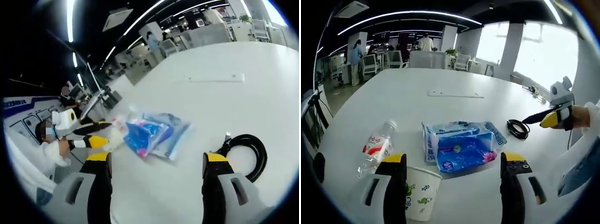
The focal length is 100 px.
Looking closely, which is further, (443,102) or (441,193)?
(443,102)

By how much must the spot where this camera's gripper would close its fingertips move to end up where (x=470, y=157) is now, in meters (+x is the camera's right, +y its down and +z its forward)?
(0.037, 0.044, 0.062)

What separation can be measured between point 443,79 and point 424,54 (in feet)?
2.042

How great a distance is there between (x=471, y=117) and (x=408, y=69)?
2.557ft

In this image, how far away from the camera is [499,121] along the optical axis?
1.174 ft

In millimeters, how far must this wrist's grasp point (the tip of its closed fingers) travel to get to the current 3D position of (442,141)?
59

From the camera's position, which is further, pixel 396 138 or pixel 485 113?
pixel 485 113

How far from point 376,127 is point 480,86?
66.4 cm

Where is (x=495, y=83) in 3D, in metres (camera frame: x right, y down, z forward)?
(0.405, -0.274, 0.885)

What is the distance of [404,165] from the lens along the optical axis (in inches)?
3.14

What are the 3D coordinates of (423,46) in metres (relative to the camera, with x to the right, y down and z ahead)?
(-0.814, -1.716, 2.115)

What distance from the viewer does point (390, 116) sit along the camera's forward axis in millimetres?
270

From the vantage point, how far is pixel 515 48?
203.8 centimetres

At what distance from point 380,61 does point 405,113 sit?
11.669 ft

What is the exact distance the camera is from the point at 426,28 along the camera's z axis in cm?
408.1

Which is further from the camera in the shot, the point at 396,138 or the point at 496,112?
the point at 496,112

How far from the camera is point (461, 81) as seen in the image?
2.207 feet

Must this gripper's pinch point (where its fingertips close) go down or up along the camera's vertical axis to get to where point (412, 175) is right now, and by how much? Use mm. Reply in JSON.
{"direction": "down", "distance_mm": 35}

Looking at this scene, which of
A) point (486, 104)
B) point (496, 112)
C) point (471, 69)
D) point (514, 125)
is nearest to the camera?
point (514, 125)

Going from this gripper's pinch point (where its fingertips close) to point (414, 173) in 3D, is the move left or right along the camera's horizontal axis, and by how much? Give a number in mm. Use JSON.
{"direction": "left", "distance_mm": 50}

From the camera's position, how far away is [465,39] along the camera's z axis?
4.723 meters

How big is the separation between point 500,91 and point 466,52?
16.820 feet

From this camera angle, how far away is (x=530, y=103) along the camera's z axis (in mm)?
657

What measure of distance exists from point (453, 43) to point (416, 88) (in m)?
5.769

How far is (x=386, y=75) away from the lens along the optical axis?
0.592 meters

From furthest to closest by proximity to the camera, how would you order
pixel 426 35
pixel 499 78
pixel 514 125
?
pixel 426 35 > pixel 499 78 > pixel 514 125

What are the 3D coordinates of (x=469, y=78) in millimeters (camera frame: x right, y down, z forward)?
(138, -281, 815)
